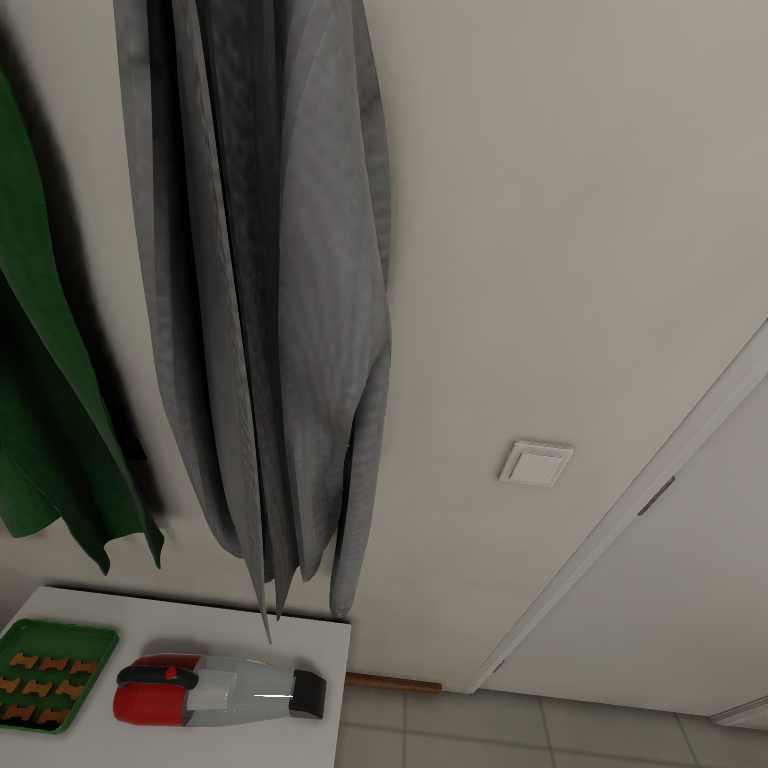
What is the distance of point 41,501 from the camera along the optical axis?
0.432 m

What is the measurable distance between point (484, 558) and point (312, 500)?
438 mm

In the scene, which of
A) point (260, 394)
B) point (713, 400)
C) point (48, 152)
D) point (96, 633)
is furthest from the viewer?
point (96, 633)

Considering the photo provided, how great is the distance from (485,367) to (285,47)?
32.1 cm

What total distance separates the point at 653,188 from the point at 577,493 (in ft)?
1.331

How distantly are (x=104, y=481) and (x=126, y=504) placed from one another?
6.1 centimetres

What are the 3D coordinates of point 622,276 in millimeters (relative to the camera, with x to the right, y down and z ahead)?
(229, -103, 331)

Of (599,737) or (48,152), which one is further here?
(599,737)

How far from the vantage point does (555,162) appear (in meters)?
0.283

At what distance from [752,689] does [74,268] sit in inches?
70.61

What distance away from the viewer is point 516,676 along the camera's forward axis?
3.445ft

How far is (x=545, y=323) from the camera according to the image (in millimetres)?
365

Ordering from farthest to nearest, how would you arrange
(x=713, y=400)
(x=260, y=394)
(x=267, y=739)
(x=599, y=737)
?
(x=599, y=737)
(x=267, y=739)
(x=713, y=400)
(x=260, y=394)

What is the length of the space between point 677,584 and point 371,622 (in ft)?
2.167

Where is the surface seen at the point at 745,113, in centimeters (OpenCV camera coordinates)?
(26.9, -20.1, 25.7)

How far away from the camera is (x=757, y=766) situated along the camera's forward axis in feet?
3.496

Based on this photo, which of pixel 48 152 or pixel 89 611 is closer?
pixel 48 152

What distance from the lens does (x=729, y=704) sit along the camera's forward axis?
3.484 feet

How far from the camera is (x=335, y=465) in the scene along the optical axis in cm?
33.6

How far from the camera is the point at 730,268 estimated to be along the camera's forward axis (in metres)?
0.321

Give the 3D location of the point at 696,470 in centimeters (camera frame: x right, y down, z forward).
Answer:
(44.8, 12.4, 49.6)

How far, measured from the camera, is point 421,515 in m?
0.579

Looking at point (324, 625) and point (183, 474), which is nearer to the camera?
point (183, 474)
